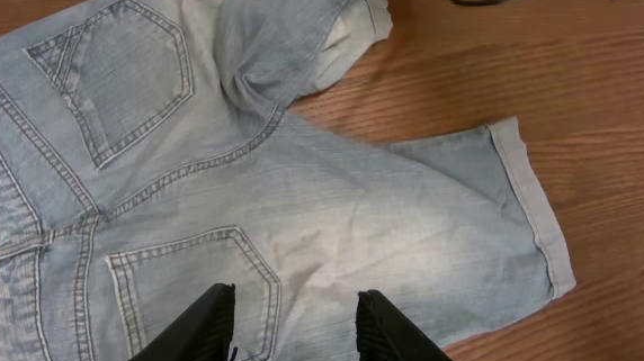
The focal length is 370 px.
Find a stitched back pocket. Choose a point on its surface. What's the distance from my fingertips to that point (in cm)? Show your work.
Where the fingertips would meet: pixel (295, 303), depth ≈ 9.5 cm
Stitched back pocket: pixel (113, 62), depth ≈ 34.9 cm
Forward = object depth - fingertip depth = 34.9 - 9.5 = 25.4 cm
Right of the fingertips ≈ -17.8 cm
Down from the fingertips ≈ -14.1 cm
Total distance = √(forward² + right² + down²) = √(25.4² + (-17.8)² + (-14.1)²) = 34.1 cm
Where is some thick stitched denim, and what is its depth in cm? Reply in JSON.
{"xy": [153, 188], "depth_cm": 33.6}
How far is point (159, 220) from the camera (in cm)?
33.2
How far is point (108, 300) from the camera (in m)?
0.314
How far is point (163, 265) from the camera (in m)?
0.327
